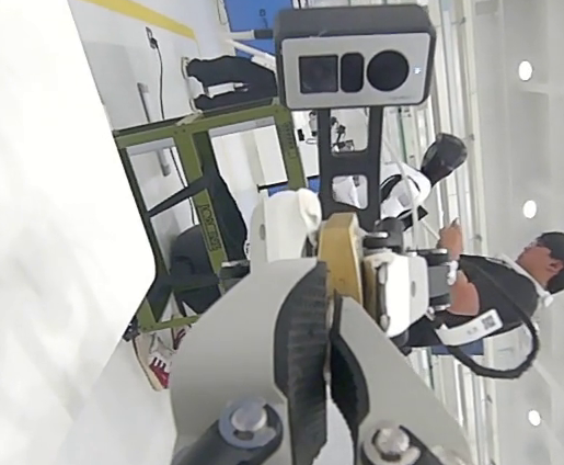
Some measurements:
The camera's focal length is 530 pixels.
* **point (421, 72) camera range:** 0.21 m
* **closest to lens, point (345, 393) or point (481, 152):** point (345, 393)
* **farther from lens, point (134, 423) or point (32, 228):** point (134, 423)
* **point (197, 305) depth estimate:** 2.15 m
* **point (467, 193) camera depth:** 5.75 m
